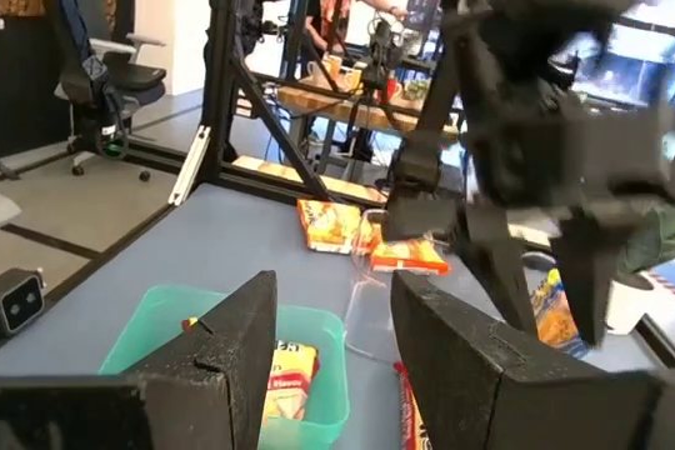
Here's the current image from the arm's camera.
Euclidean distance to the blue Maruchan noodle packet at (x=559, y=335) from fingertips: 384 millimeters
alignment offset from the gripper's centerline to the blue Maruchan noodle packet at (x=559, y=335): 239 millimeters right and 186 millimeters down
